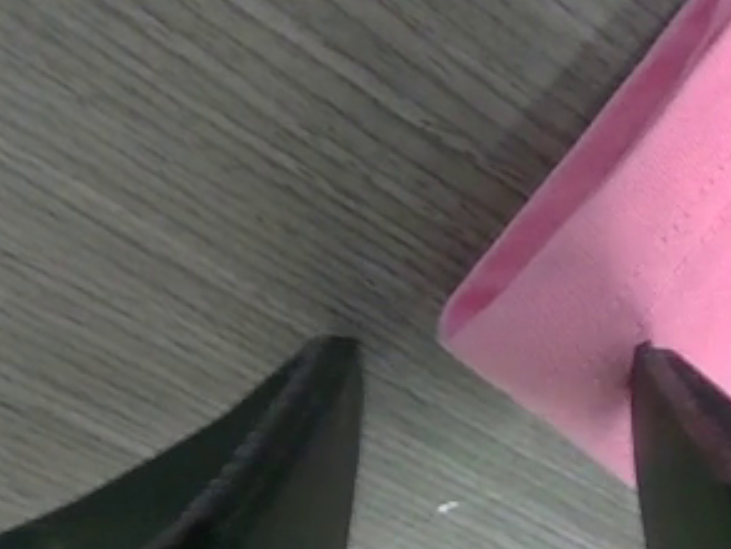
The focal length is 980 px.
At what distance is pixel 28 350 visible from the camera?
0.151 meters

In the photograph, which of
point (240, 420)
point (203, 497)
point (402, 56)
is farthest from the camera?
point (402, 56)

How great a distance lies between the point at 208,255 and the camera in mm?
150

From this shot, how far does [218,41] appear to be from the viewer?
0.141 metres

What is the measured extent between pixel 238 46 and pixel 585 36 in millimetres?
52

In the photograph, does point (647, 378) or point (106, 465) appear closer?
point (647, 378)

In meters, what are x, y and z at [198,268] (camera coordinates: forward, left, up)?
(0.150, 0.024, 0.001)

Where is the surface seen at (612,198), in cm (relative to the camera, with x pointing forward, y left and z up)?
(14.2, -3.7, 1.1)

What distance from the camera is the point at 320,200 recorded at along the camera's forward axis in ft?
0.490

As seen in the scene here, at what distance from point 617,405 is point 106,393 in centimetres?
7.9

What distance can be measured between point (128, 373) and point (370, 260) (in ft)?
0.130

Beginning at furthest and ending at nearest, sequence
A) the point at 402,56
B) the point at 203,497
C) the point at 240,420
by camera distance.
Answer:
the point at 402,56 → the point at 240,420 → the point at 203,497

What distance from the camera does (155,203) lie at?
147mm

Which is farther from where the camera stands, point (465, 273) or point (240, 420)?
point (465, 273)

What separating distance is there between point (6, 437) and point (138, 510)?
0.244 ft

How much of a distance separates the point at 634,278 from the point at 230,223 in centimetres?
6.1

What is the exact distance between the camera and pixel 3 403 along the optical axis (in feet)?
0.500

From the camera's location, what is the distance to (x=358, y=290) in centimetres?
15.4

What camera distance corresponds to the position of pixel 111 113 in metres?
0.142

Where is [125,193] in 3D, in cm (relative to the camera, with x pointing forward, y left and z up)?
(14.6, 3.4, 1.2)

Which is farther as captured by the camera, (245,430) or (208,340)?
(208,340)

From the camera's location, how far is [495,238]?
154 mm

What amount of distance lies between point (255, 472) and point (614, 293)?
0.235 ft
